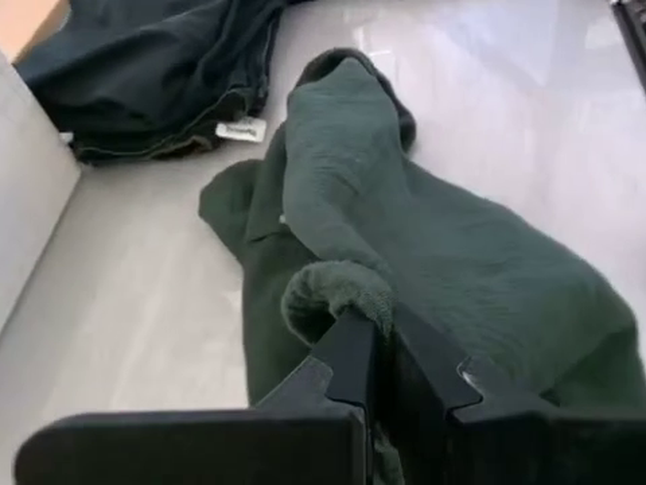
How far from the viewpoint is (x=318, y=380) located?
2.60 inches

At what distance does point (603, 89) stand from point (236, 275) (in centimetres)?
37.7

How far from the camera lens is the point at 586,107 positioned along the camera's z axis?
38.7cm

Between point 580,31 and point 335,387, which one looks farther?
point 580,31

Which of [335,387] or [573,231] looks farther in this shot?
[573,231]

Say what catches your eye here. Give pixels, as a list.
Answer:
- green garment (327,286)

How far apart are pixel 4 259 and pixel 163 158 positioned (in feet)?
0.588

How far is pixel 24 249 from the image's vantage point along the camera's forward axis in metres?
0.411

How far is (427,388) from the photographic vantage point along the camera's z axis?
0.215 ft

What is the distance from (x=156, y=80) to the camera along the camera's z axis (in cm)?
41.4

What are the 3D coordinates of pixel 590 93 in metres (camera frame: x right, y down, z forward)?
(0.248, -0.138, 0.394)

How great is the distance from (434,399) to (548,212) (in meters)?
0.327

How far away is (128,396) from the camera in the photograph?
346 millimetres

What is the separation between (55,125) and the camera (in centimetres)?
45.6

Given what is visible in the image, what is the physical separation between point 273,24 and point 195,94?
0.560 ft

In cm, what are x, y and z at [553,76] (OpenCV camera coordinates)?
(22.6, -16.3, 41.7)

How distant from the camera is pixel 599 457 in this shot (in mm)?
35

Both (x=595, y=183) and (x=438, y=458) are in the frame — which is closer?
(x=438, y=458)
